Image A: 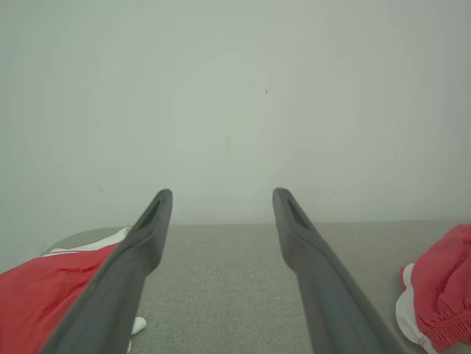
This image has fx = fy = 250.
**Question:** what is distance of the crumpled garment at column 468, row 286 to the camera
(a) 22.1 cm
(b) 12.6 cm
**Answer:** (a) 22.1 cm

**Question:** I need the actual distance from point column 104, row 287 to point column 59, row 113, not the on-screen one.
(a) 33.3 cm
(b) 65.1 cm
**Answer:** (b) 65.1 cm

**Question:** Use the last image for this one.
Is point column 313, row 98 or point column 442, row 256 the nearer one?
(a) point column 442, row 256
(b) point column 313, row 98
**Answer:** (a) point column 442, row 256

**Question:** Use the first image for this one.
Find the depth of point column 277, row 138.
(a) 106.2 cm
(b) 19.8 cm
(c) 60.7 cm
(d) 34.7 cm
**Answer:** (c) 60.7 cm

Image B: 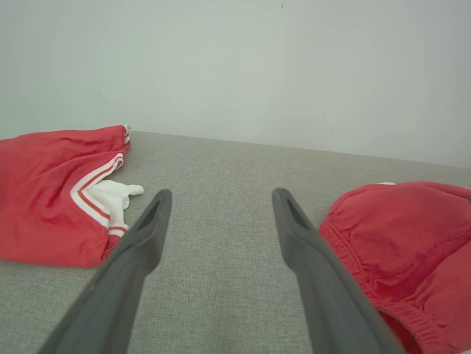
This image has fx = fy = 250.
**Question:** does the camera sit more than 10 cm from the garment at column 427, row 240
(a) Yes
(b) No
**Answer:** (a) Yes

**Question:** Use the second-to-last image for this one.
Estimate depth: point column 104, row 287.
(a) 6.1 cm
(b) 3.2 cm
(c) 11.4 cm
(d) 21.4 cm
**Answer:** (a) 6.1 cm

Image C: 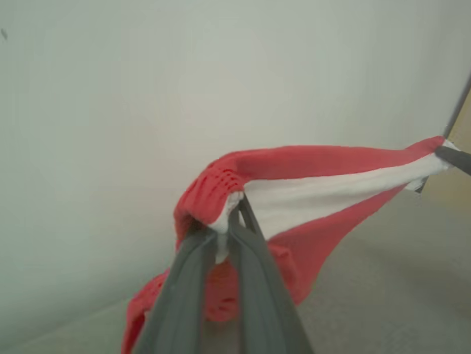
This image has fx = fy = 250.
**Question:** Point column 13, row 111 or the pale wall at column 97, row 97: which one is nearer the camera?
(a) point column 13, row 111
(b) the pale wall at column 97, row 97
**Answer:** (a) point column 13, row 111

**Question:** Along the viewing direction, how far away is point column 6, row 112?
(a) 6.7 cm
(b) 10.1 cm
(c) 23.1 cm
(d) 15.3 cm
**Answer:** (c) 23.1 cm

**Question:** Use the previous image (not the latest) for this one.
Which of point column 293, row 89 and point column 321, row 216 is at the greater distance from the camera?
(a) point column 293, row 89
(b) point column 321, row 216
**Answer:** (a) point column 293, row 89

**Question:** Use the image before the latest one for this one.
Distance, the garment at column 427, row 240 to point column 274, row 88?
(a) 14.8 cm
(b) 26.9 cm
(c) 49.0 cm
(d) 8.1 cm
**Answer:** (c) 49.0 cm

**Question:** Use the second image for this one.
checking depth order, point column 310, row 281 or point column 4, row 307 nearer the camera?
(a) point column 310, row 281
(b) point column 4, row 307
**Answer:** (a) point column 310, row 281

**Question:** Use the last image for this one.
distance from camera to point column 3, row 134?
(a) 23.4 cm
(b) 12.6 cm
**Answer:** (a) 23.4 cm

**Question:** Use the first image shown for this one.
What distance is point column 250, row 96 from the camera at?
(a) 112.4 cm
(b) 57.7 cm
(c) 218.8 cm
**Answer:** (b) 57.7 cm

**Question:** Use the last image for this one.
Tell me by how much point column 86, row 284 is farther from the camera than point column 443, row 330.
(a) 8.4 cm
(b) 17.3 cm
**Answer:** (a) 8.4 cm

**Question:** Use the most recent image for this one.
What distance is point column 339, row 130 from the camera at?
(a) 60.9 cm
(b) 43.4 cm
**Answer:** (a) 60.9 cm

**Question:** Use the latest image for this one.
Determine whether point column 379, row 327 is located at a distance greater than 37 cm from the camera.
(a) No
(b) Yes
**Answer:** (a) No

